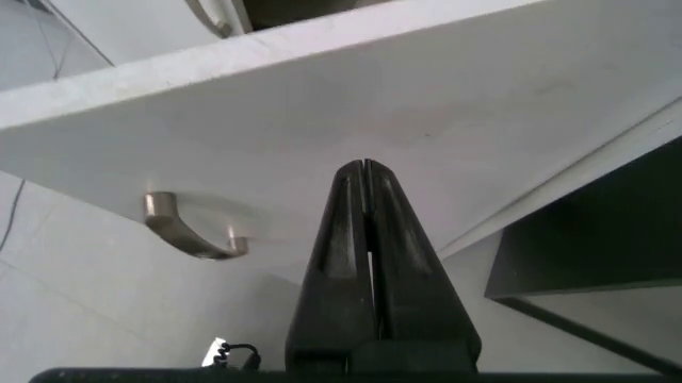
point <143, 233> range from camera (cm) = 96.9
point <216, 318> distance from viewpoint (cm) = 89.8
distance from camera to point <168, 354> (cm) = 88.4
